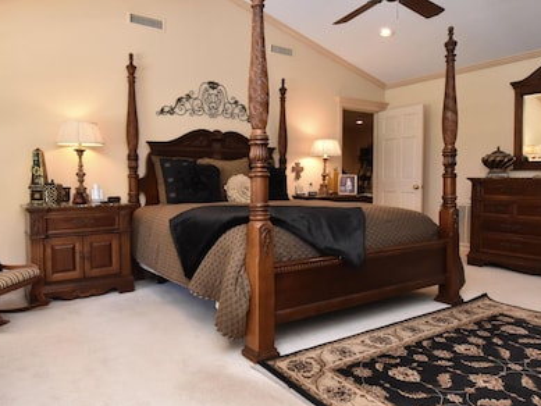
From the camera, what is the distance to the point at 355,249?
296 cm

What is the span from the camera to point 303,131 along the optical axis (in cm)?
587

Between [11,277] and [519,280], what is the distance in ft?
15.5

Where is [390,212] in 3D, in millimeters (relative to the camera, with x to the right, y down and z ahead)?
(931, 69, 3459)

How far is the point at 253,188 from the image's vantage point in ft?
8.28

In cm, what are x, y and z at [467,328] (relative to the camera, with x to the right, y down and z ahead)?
(136, 87, 310)

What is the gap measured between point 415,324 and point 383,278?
1.24ft

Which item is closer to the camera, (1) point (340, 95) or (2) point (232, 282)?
(2) point (232, 282)

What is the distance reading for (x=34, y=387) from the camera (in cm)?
216

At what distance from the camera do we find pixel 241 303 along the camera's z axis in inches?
99.4

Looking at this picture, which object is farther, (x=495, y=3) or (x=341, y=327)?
(x=495, y=3)

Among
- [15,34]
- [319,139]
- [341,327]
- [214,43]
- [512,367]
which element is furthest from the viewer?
[319,139]

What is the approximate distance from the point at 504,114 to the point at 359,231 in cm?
355

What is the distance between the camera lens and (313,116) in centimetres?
595

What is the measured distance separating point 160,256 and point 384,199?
4.18 m

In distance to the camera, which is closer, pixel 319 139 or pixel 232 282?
pixel 232 282

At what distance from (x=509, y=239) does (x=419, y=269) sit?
207 cm

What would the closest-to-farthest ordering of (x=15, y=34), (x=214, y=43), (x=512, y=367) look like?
(x=512, y=367), (x=15, y=34), (x=214, y=43)

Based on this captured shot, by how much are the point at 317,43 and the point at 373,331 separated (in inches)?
163

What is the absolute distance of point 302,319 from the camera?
3039 mm

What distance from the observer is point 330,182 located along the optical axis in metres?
6.03

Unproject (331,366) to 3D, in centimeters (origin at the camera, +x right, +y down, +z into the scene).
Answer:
(34, 91, 245)

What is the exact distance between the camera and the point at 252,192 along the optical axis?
2546 millimetres
